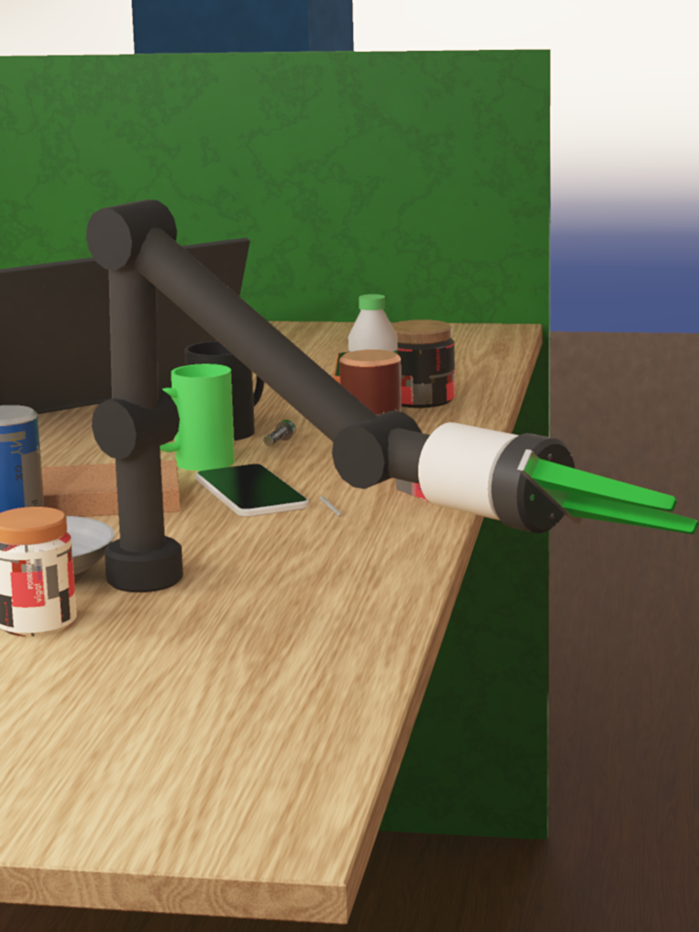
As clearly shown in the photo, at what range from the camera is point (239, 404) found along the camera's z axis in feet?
7.385

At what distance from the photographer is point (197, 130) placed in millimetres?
2837

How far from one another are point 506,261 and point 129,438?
120.0 cm

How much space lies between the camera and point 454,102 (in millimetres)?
2764

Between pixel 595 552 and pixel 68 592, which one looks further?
pixel 595 552

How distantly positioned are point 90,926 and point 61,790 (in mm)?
1532

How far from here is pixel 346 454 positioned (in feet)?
5.304

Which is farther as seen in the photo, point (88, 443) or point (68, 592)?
point (88, 443)

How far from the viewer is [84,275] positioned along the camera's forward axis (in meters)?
2.307

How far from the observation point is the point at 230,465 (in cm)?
215.9

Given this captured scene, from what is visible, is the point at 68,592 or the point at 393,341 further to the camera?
the point at 393,341

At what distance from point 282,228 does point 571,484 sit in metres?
1.458

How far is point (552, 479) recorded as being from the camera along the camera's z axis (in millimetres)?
1478

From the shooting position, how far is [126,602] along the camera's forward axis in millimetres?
1744

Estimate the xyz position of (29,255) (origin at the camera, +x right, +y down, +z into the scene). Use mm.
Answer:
(-480, -316, 2933)

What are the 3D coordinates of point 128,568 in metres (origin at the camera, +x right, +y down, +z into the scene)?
(-0.198, 0.092, 1.758)

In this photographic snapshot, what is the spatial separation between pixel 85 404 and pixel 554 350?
404.7 cm

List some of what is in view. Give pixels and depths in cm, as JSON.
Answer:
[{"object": "jar", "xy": [35, 572], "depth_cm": 164.5}]
